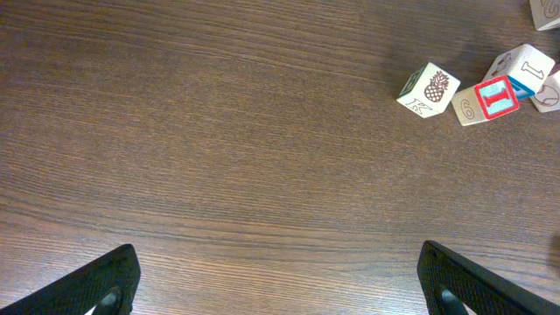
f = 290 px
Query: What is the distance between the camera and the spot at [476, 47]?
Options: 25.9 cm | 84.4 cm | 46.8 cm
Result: 25.9 cm
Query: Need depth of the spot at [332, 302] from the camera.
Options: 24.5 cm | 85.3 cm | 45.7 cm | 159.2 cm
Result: 24.5 cm
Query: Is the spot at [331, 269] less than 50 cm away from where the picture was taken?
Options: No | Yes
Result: Yes
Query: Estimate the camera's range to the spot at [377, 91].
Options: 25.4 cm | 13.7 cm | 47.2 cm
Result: 25.4 cm
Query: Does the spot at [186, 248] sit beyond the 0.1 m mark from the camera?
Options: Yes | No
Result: Yes
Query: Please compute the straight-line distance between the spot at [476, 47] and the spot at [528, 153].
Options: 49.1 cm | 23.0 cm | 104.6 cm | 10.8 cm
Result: 10.8 cm
